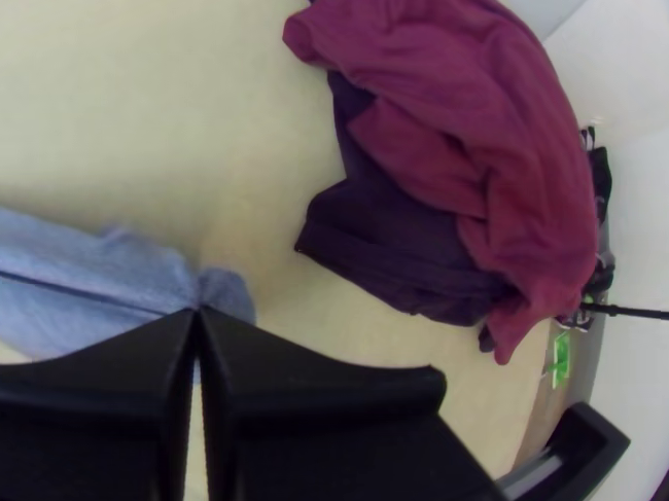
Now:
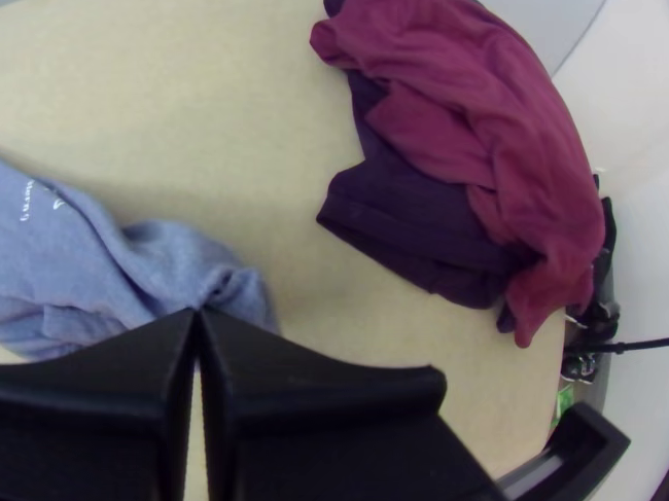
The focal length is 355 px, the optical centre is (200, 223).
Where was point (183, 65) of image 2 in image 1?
[143, 68]
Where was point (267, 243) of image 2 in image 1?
[242, 271]
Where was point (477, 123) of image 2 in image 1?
[472, 152]
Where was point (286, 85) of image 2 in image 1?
[258, 87]
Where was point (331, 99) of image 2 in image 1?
[309, 101]
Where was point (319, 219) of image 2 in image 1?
[297, 248]
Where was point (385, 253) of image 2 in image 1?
[365, 279]
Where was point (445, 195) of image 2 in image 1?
[431, 223]
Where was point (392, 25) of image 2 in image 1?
[380, 19]
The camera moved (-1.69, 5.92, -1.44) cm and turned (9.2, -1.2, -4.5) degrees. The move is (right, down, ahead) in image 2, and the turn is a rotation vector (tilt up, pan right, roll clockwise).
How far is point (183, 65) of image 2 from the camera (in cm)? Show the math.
Same point in image 1: (143, 68)
Lens distortion: too large to triangulate
Estimated depth: about 30.3 cm
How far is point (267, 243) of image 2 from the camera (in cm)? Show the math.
Same point in image 1: (242, 271)
Lens distortion: small
Without the rotation = (242, 271) rotated by (-9.2, 1.2, 4.5) degrees = (245, 335)
Parallax in y = 335 - 243 = 92 px
Pixels from centre = 335 - 223 = 112 px
Depth = (focal length * move down - pixels from centre * move ahead) / parallax = (355 * 5.92 - 112 * (-1.44)) / 92 = (2101.6 - (-161.28)) / 92 = 2262.88 / 92 = 24.6 cm
